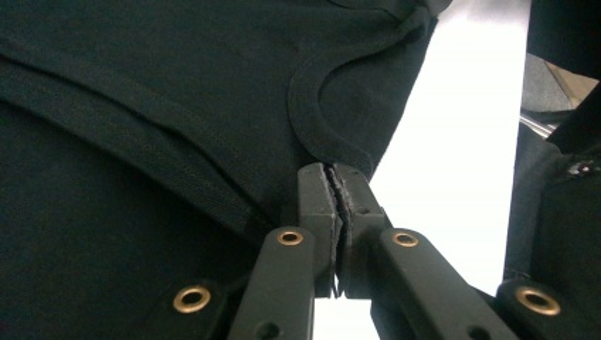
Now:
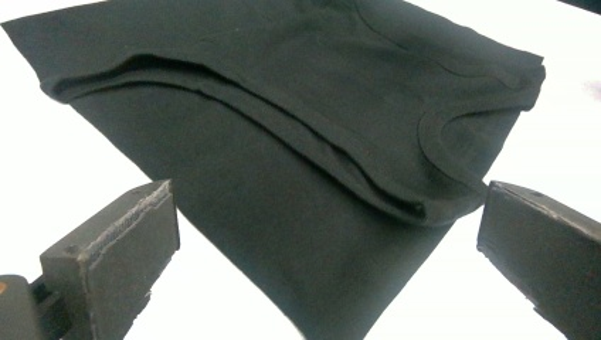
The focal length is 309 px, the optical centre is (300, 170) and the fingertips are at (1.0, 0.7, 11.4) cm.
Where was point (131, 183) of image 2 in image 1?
out of view
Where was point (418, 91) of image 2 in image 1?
[291, 35]
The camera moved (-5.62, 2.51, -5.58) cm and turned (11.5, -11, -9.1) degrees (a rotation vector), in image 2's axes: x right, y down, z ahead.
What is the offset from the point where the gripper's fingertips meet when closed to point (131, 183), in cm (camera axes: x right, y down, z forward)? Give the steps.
Same point in image 1: out of view, so can't triangulate
Depth by eye: about 17.1 cm
Right of the camera = (x - centre x) * depth / focal length = (131 - 300) * 17.1 / 309 = -9.4 cm
Down from the camera = (y - centre y) * depth / focal length = (183 - 170) * 17.1 / 309 = 0.7 cm
From the fingertips = (right, down, depth) - fingertips = (-9.4, 0.7, 17.1) - (1.0, 0.7, 11.4) = (-10.4, 0.0, 5.7) cm
Would closing now pinch that exact spot? no
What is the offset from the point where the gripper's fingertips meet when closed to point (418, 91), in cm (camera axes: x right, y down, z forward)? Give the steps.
Same point in image 1: (291, 35)
Lens distortion: small
Without the rotation = (291, 35) rotated by (-11.5, 11, 9.1) degrees = (365, 107)
Shift in x = 365 - 418 = -53 px
Pixels from centre = 365 - 300 = 65 px
Depth = (focal length * move right - pixels from centre * move ahead) / shift = (309 * (-5.62) - 65 * (-5.58)) / (-53) = (-1736.58 - (-362.7)) / (-53) = -1373.88 / (-53) = 25.9 cm
Right of the camera = (x - centre x) * depth / focal length = (418 - 300) * 25.9 / 309 = 9.9 cm
Down from the camera = (y - centre y) * depth / focal length = (91 - 170) * 25.9 / 309 = -6.6 cm
From the fingertips = (right, down, depth) - fingertips = (9.9, -6.6, 25.9) - (1.0, 0.7, 11.4) = (8.9, -7.3, 14.5) cm
Would closing now pinch that exact spot? no
